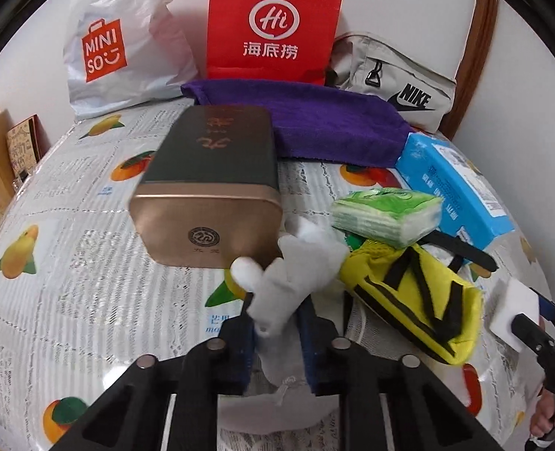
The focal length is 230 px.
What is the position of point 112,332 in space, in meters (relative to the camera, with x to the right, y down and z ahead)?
(-0.100, 0.063, 0.102)

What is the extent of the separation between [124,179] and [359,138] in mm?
248

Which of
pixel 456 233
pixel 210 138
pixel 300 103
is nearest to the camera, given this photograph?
pixel 210 138

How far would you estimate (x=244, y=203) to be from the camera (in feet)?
0.349

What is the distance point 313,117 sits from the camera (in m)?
0.325

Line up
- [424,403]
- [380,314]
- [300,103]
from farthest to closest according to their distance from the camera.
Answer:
1. [300,103]
2. [380,314]
3. [424,403]

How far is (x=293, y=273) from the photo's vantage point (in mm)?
105

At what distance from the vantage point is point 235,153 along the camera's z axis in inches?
4.91

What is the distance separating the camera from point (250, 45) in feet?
1.032

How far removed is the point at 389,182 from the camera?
0.246m

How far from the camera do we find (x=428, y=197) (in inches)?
5.24

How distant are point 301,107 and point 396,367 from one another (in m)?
0.378

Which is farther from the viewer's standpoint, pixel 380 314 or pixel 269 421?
pixel 380 314

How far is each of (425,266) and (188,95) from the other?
39.8 centimetres

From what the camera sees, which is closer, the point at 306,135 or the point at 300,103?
the point at 306,135

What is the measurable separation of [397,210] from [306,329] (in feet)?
0.299

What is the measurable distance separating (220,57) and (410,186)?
1.241 feet

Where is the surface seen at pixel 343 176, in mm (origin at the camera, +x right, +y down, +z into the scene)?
(69, -53, 235)

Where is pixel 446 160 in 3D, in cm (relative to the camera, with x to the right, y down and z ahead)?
(18.8, -7.6, 20.0)

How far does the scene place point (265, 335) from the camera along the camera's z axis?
95mm

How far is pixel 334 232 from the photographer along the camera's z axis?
18.1 cm

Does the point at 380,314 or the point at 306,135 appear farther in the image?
the point at 306,135

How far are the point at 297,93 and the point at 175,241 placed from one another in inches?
13.96
